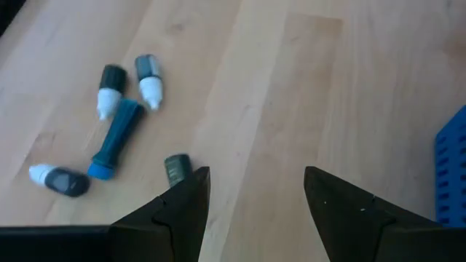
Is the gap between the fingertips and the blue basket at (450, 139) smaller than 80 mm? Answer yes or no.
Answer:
No.
